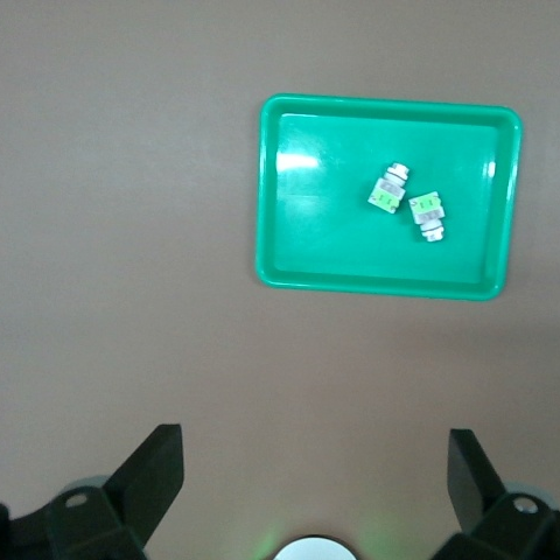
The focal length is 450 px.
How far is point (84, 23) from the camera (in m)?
0.585
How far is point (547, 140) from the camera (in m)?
0.602
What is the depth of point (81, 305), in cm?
65.2
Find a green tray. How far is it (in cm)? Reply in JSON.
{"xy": [326, 146], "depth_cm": 60.8}
